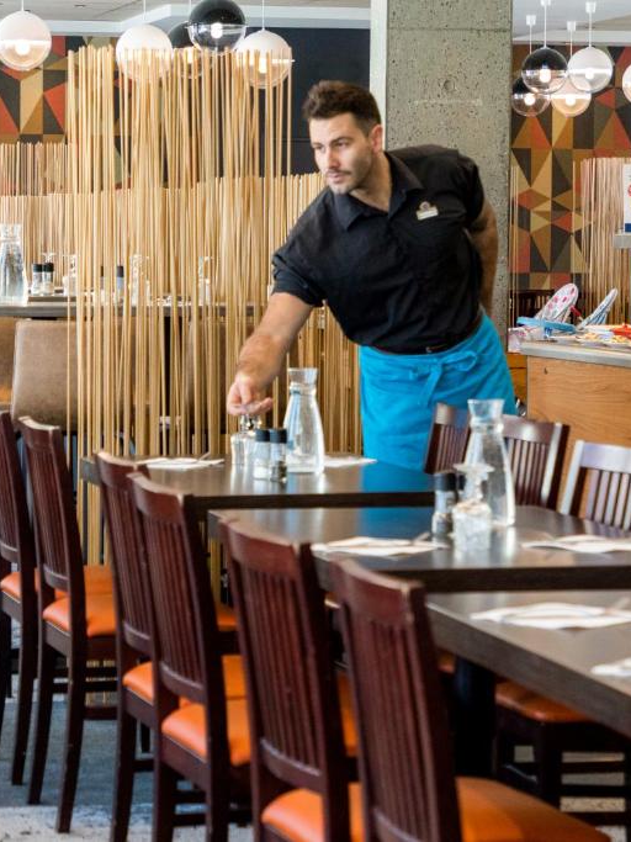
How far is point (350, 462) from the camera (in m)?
4.859
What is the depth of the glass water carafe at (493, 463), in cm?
349.8
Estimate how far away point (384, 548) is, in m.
3.383
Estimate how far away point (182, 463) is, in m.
4.750
